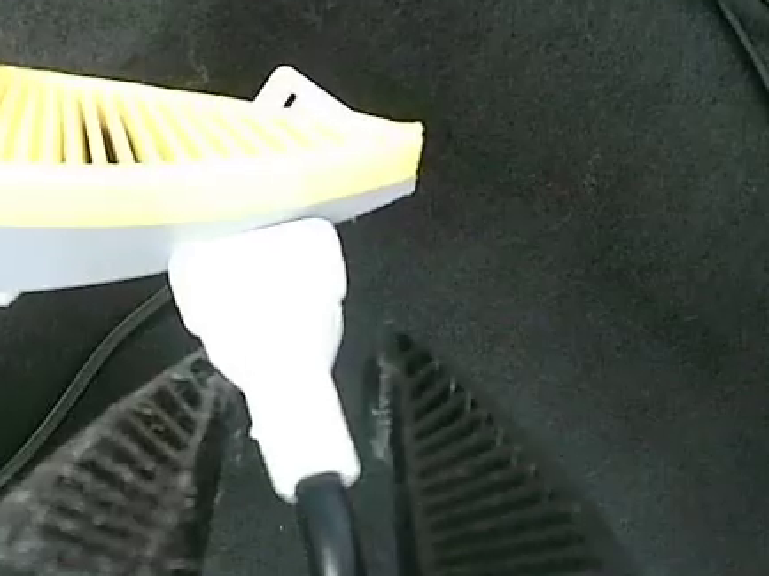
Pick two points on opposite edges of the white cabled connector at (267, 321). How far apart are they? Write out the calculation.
Actual size ≈ 3.5 cm
Opposite edges: (249, 233), (302, 479)
Size in the image = √((302 - 249)² + (479 - 233)²) = 252 px
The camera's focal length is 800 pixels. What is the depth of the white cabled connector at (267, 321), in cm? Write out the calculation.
Distance from the camera = focal length × actual size / size in the image = 800 × 3.5 / 252 = 11.1 cm
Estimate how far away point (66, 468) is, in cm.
9.9
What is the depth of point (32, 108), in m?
0.107
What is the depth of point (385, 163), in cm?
11.9
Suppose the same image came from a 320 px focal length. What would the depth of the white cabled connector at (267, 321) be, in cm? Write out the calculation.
Distance from the camera = focal length × actual size / size in the image = 320 × 3.5 / 252 = 4.4 cm
